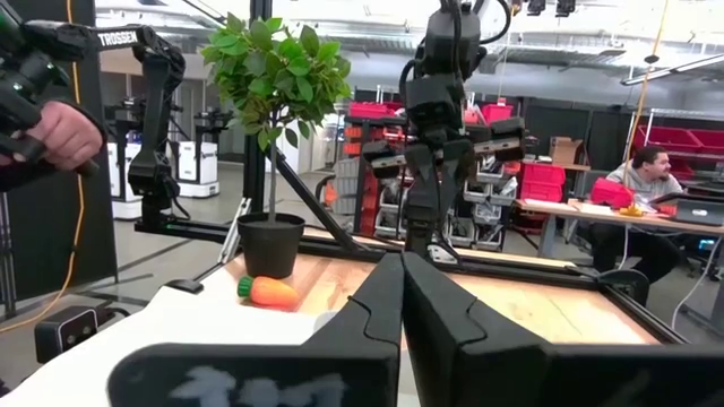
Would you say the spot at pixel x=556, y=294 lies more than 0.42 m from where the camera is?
yep
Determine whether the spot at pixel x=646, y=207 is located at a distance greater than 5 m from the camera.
nope
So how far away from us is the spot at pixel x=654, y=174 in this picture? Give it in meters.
2.221
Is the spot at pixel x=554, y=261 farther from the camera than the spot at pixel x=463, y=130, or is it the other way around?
spot at pixel x=554, y=261
